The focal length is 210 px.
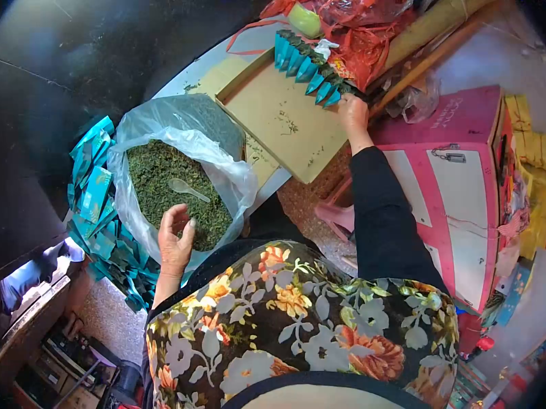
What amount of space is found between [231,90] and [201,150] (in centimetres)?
26.4

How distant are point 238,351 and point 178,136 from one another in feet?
1.141

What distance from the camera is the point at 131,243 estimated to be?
1.437ft

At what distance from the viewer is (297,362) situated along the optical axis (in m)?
0.131

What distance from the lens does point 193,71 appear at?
0.486 metres

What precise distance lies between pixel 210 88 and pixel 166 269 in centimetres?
46.8

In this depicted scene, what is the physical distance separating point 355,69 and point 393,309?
2.383 ft

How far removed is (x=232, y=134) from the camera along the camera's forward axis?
486 millimetres

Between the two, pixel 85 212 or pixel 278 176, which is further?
pixel 278 176

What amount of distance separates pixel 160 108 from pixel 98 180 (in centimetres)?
22.2

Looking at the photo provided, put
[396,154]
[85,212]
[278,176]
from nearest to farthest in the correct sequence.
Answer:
[85,212] → [278,176] → [396,154]

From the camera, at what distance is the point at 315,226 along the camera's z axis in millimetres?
1276

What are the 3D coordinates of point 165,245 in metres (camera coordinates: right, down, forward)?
(-0.188, 0.073, 0.331)

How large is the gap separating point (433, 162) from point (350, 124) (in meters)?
1.194

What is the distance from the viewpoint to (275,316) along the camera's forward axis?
0.166 meters

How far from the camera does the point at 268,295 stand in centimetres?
18.3

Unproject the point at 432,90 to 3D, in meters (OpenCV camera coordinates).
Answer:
(0.809, -0.566, 0.699)

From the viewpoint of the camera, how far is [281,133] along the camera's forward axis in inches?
22.43

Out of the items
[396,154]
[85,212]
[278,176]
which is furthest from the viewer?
[396,154]

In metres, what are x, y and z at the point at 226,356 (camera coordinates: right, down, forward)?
(-0.040, 0.136, 0.147)

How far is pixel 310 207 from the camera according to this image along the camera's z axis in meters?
1.229
